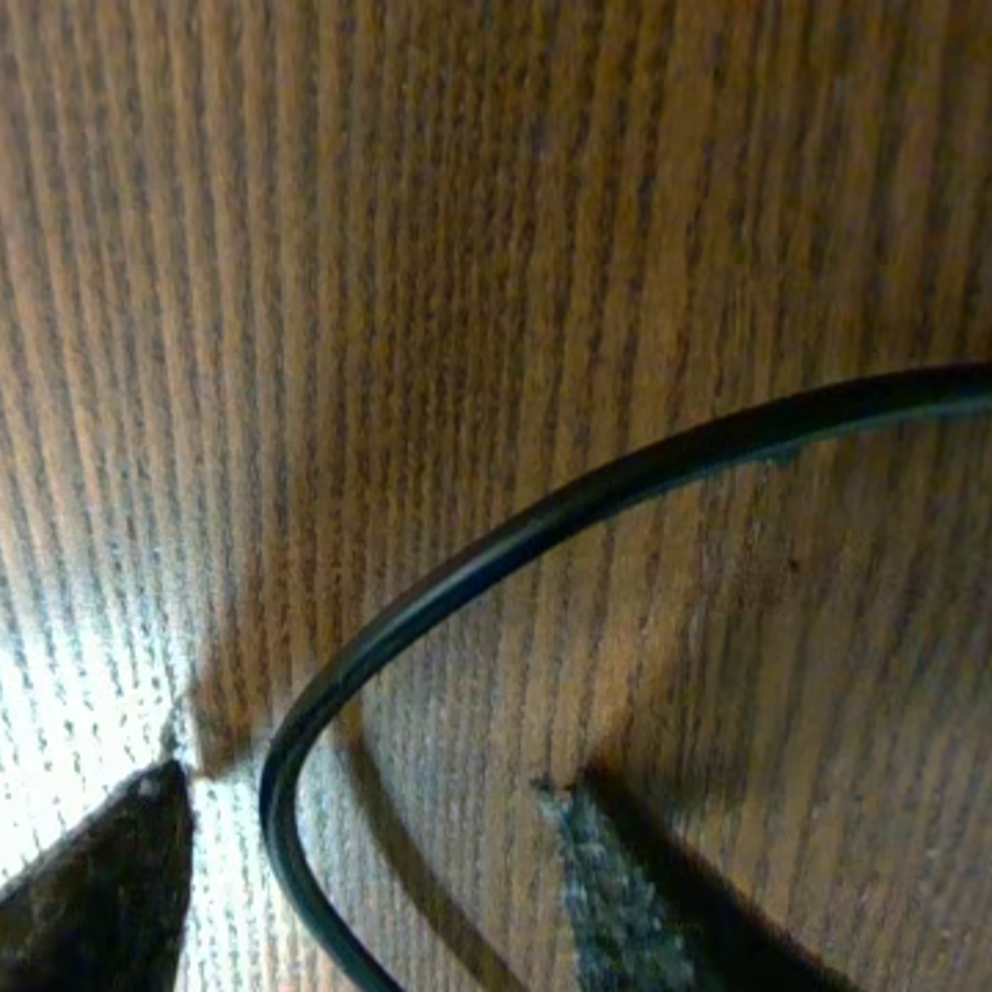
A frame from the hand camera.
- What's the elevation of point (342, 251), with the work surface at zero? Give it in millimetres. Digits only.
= 0
